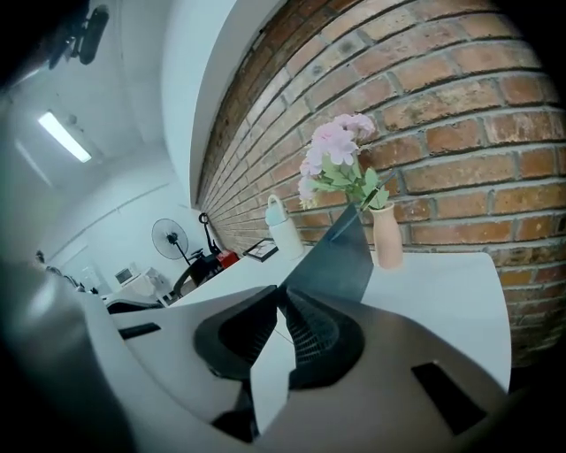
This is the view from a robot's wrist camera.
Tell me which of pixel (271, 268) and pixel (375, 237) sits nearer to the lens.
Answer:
Pixel (375, 237)
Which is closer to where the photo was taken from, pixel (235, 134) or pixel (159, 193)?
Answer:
Pixel (235, 134)
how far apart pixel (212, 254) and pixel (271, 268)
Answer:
1.894m
